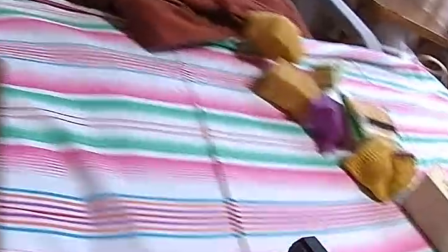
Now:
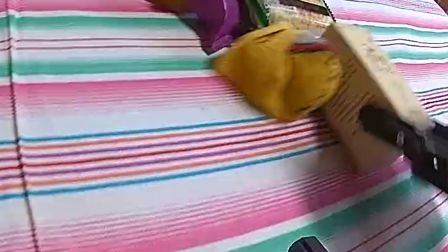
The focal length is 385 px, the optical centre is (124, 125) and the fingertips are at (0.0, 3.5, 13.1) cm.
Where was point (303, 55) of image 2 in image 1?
[399, 158]
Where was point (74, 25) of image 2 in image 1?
[241, 124]
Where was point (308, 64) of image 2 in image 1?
[403, 163]
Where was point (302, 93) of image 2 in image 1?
[398, 182]
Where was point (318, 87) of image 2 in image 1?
[407, 179]
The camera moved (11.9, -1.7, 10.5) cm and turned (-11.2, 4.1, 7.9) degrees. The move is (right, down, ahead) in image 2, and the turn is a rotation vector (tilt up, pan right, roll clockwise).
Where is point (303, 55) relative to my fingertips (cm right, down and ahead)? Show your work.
In image 1: (399, 158)
Lens distortion: too large to triangulate
Depth by eye ≈ 22.9 cm
Right of the camera ≈ 11.7 cm
Down from the camera ≈ -4.5 cm
From the fingertips = (right, down, depth) − fingertips = (11.7, -4.5, 22.9) − (0.0, 3.5, 13.1) = (11.7, -8.0, 9.8) cm
Between the fingers? no
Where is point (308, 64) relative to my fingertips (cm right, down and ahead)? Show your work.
In image 1: (403, 163)
Lens distortion: too large to triangulate
Depth by eye ≈ 22.6 cm
Right of the camera ≈ 11.9 cm
Down from the camera ≈ -3.9 cm
From the fingertips = (right, down, depth) − fingertips = (11.9, -3.9, 22.6) − (0.0, 3.5, 13.1) = (11.9, -7.4, 9.5) cm
Between the fingers? no
